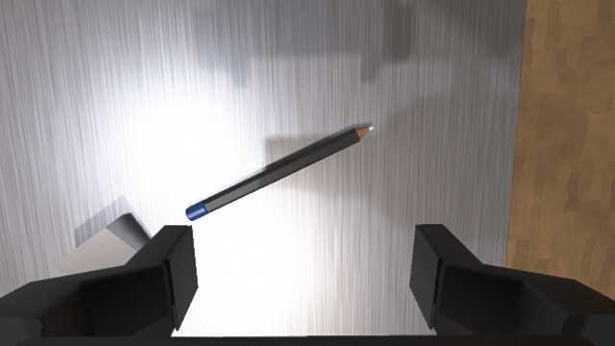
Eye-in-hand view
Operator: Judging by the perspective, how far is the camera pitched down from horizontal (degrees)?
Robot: 78 deg
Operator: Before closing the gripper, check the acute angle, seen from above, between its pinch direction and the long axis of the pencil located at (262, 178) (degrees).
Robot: 25 deg
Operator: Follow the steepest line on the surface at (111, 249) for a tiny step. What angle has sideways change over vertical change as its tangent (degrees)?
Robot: 69 deg
